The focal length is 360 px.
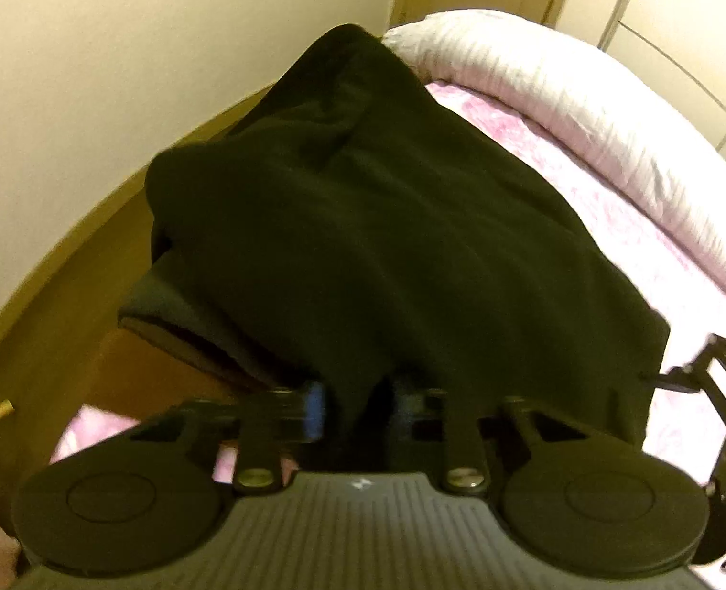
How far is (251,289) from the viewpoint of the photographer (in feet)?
0.570

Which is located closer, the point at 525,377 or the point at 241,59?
the point at 525,377

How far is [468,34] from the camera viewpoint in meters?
0.487

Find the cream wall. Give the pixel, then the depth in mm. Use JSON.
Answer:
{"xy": [104, 80], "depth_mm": 617}

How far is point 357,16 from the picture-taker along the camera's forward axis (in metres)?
1.350

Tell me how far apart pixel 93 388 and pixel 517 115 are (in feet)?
2.182

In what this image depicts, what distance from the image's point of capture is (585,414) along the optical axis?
20.9cm

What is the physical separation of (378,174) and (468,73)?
421 mm

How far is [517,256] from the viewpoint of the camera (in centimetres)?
25.5

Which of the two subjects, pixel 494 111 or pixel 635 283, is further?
pixel 494 111

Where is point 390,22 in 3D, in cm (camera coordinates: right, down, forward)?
(14.7, -156.7, 162.0)

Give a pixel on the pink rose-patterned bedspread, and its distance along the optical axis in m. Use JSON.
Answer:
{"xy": [603, 211], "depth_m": 0.447}

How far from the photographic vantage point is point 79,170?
2.345 ft

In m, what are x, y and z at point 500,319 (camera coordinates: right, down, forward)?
(0.088, 0.015, 0.217)

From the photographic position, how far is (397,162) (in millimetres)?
268

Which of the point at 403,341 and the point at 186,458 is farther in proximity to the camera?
the point at 403,341

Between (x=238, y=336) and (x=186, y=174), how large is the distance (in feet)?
0.354

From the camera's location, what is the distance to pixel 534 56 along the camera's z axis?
0.468 metres

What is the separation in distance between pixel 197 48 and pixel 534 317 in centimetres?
115.3
